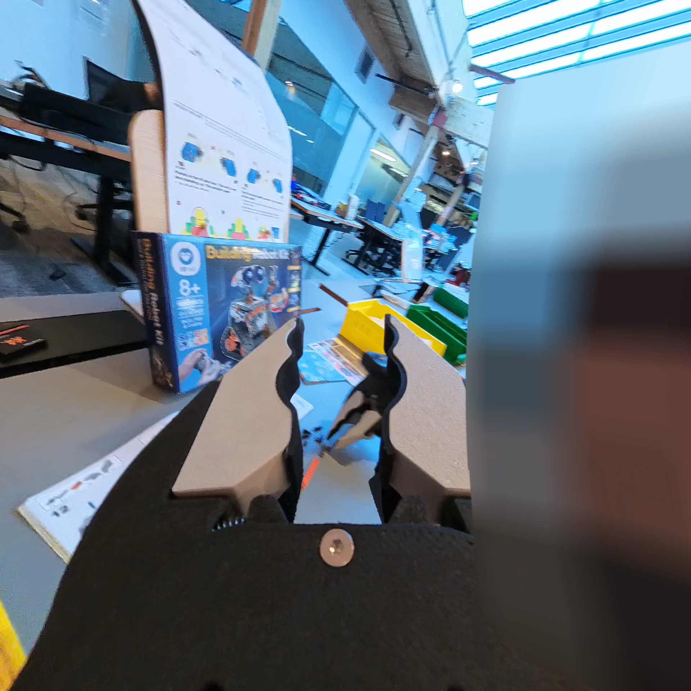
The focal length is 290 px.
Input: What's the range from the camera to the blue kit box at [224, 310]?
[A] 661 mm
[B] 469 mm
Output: B
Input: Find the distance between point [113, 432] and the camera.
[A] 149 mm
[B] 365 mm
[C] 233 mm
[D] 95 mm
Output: B
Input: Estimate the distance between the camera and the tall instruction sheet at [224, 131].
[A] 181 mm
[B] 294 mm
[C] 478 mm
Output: C
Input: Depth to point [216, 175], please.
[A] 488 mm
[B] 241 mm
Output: A
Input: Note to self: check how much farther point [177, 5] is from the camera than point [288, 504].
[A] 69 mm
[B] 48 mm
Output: A
